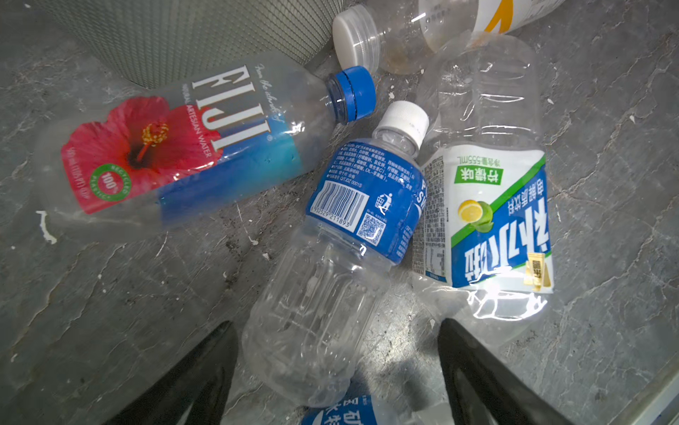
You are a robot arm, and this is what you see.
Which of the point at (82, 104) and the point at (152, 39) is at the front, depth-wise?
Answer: the point at (152, 39)
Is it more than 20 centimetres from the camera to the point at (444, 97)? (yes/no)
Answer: no
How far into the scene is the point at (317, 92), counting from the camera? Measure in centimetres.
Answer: 14 centimetres
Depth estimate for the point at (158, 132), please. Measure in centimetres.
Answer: 11 centimetres
